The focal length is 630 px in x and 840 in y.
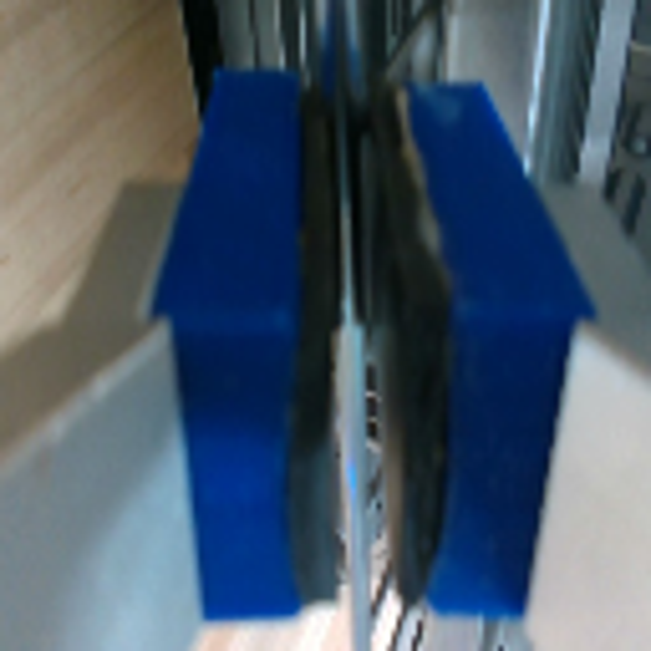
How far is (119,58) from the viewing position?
176mm

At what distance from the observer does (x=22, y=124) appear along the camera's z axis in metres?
0.15

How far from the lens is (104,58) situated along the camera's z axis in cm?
17.2

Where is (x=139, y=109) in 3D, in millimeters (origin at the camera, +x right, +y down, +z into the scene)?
(-55, -47, 186)

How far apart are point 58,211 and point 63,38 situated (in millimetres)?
33

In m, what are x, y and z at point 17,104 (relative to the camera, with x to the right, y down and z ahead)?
(-0.074, -0.040, 0.152)

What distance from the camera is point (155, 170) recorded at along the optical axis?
19.6 cm

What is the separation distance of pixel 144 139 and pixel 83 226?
1.11 inches

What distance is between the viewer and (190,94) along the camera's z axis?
0.20 metres

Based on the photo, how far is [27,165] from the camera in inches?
6.22

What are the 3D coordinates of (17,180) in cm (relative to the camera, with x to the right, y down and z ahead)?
(-7.6, -2.6, 15.6)

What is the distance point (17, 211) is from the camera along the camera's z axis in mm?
158

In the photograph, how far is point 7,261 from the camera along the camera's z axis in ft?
0.52

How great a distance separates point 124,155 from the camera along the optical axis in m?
0.18
